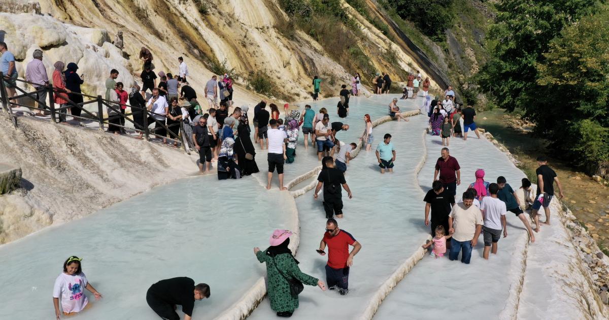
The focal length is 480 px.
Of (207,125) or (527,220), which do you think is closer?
(527,220)

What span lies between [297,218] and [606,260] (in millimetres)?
7561

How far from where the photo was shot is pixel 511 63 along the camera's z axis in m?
27.3

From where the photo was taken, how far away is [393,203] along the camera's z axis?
1045 centimetres

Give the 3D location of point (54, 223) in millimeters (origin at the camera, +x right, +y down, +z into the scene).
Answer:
(-4322, 1092, 8336)

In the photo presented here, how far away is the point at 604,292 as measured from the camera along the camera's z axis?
9.74m

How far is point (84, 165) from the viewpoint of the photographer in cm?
983

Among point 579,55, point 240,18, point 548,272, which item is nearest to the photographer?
point 548,272

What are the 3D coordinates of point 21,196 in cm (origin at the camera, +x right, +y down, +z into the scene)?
(-469, 61, 799)

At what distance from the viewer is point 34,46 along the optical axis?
12852 mm

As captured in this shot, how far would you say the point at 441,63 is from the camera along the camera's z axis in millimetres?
46562

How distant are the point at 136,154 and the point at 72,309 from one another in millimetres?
5873

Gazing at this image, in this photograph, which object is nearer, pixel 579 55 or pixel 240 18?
pixel 579 55

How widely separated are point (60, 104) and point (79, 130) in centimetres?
124

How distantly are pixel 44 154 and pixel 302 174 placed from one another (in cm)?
558

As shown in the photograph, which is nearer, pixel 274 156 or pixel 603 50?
pixel 274 156

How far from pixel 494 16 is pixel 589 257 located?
62.8 meters

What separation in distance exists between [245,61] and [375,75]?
11248 millimetres

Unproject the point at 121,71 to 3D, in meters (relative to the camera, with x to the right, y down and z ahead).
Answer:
(-5.69, -2.73, 14.96)

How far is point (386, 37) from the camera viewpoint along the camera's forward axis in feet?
127

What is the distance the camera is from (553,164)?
22594mm

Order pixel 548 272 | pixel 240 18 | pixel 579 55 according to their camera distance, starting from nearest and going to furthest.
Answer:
pixel 548 272, pixel 579 55, pixel 240 18

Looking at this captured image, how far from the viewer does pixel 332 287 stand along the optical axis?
6.86m
